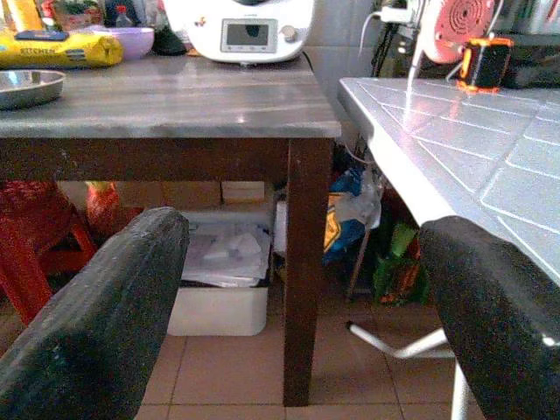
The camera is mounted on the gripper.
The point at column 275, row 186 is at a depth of 1.05 m.
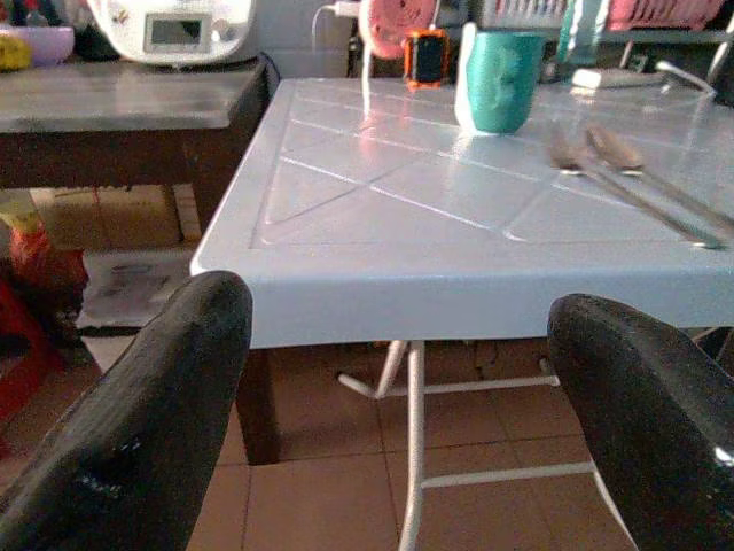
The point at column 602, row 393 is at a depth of 0.08 m.
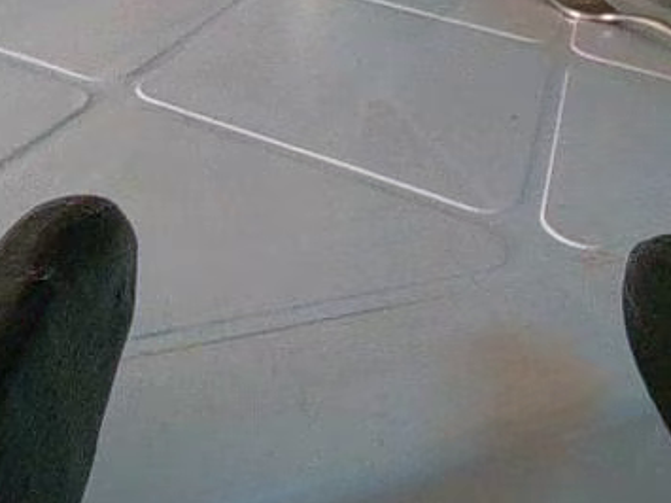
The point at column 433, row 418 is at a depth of 0.11 m.
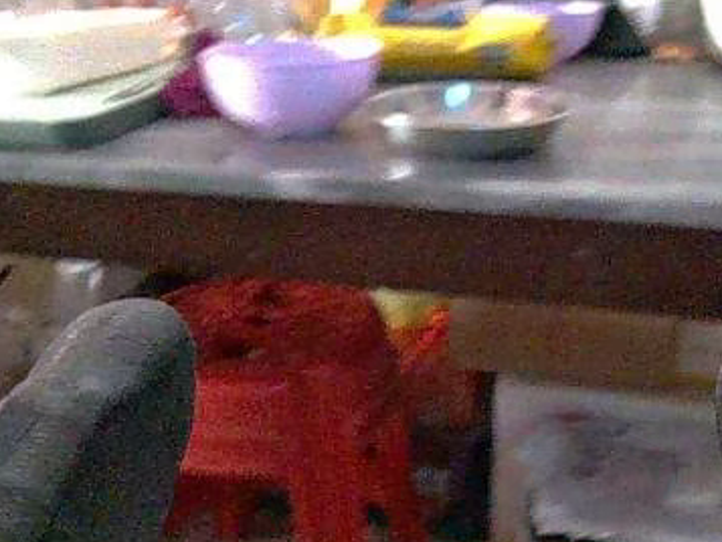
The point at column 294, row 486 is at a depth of 0.80 m.
